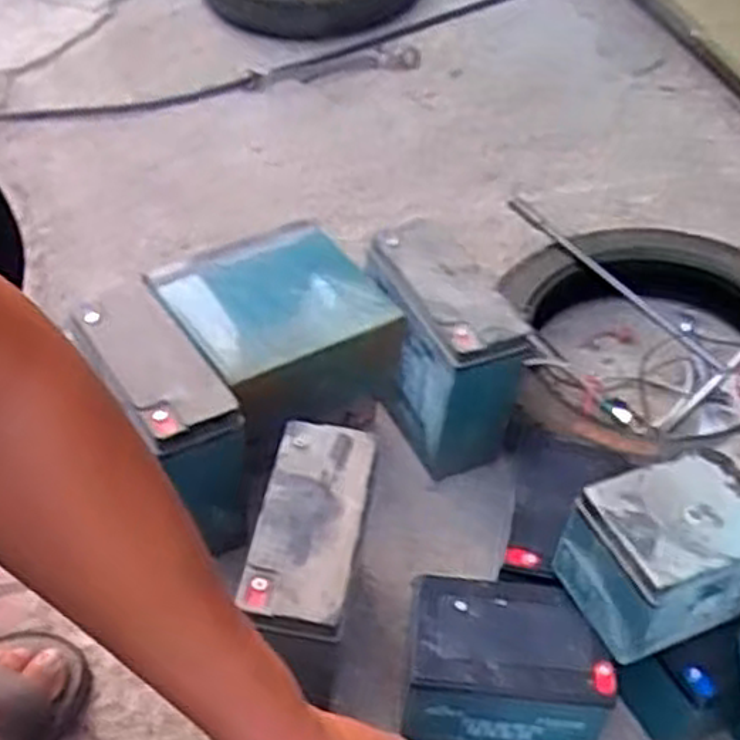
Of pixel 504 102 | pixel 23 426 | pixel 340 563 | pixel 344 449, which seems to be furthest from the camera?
pixel 504 102

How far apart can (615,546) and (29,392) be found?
43.5 centimetres

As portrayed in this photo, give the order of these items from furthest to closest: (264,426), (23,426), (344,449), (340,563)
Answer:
(264,426), (344,449), (340,563), (23,426)

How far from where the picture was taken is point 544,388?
959 millimetres

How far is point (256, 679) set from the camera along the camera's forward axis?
0.465 metres

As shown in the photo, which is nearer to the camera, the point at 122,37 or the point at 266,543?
the point at 266,543

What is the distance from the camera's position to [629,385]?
3.442 ft

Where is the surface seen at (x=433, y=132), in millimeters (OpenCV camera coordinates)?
(83, -305, 1364)

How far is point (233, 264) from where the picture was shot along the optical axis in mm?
923

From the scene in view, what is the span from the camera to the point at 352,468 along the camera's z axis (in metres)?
0.727

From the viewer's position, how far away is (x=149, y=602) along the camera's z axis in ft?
1.415

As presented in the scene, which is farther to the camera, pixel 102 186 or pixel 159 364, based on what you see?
pixel 102 186

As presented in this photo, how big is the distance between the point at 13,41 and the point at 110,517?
4.256 ft

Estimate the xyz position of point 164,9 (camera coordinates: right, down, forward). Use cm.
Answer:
(-29.4, -50.7, 151.1)

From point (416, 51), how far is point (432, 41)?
0.099 ft

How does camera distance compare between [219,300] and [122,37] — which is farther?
[122,37]

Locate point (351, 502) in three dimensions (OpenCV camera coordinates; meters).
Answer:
(-0.013, 0.095, 0.708)

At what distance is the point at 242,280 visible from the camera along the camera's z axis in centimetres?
89.7

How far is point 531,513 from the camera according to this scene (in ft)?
2.704

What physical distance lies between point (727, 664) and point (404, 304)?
0.399 meters

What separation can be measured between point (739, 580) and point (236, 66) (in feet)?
3.355

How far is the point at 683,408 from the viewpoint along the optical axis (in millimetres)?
1010

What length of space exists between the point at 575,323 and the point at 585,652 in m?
0.457
